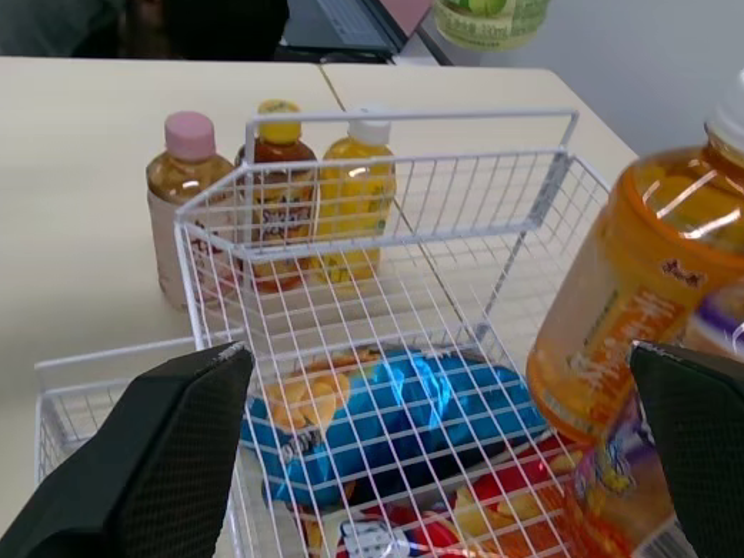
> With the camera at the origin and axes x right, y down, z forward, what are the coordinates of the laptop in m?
(-0.067, -0.675, 1.262)
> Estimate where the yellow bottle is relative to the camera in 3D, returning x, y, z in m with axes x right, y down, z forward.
(0.099, -0.030, 0.183)
